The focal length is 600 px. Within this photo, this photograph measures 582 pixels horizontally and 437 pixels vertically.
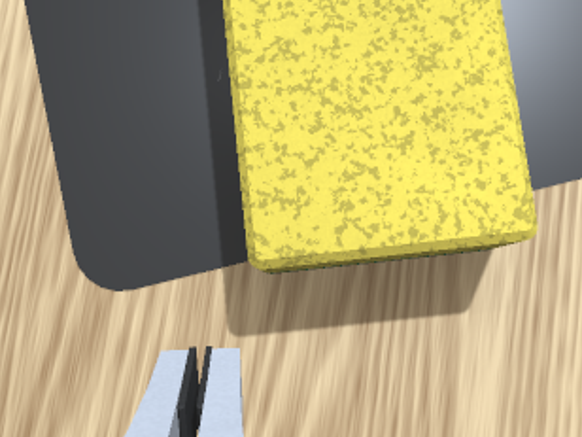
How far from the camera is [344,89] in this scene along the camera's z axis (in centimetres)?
13.4

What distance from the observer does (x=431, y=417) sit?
155mm

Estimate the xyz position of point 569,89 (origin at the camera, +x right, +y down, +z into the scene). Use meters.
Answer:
(0.076, -0.035, 0.164)

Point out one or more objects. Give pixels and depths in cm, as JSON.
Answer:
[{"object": "sponge", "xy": [367, 61], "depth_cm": 13.5}]

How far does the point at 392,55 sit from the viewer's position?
0.135 meters

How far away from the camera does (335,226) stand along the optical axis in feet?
0.427

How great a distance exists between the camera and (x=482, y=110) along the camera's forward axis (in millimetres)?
132

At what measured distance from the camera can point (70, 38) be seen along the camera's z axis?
6.74 inches

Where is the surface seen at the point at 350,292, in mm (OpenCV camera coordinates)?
(16, 20, 159)

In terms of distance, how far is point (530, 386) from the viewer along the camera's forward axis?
0.155 m

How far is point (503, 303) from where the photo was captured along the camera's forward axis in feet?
0.517
